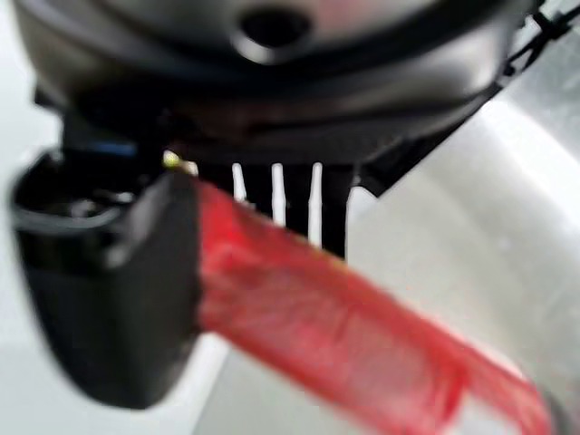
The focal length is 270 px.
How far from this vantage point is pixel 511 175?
0.224 m

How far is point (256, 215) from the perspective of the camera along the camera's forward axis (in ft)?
0.322

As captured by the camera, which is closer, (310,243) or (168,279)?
(168,279)

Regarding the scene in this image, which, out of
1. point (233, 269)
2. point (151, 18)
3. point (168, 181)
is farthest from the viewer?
point (233, 269)

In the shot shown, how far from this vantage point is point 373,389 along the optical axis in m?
0.083

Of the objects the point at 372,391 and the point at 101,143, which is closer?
the point at 101,143

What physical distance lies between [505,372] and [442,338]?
3.4 centimetres

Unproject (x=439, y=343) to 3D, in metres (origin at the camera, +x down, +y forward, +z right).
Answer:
(0.039, 0.090, 0.050)

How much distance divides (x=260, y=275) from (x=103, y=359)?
0.141ft

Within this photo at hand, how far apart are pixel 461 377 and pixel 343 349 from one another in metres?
0.042

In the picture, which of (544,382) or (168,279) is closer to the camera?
(168,279)

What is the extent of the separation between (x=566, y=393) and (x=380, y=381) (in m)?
0.114

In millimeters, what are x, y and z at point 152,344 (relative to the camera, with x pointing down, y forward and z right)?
(28, 65, -32)

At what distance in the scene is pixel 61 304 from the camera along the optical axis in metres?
0.054

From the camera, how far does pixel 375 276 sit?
0.306 m

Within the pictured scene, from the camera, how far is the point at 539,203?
0.194 meters

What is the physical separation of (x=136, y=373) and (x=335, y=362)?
0.054 m

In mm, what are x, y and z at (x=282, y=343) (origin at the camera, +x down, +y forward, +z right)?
(35, 82, -2)

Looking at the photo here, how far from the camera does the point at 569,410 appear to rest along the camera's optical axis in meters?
0.119

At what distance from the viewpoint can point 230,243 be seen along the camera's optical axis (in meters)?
0.087

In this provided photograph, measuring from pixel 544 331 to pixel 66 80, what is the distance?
22.2cm

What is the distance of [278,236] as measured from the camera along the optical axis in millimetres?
94

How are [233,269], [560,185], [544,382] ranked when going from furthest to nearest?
1. [560,185]
2. [544,382]
3. [233,269]
